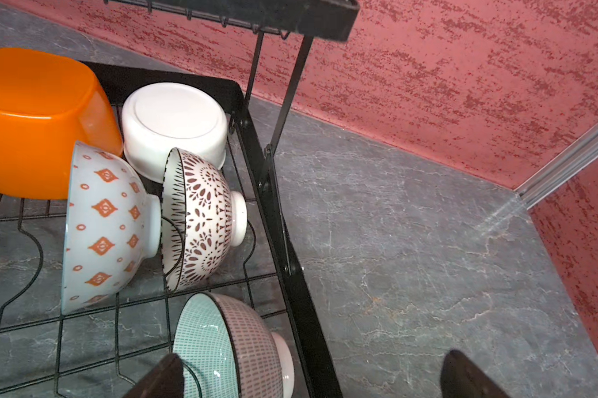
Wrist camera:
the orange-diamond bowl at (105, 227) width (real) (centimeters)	6.2
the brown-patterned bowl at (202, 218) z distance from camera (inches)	8.4
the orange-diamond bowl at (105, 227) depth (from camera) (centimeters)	18.8
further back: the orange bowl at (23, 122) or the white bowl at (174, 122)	white bowl
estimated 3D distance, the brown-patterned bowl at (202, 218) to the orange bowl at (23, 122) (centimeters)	15.3
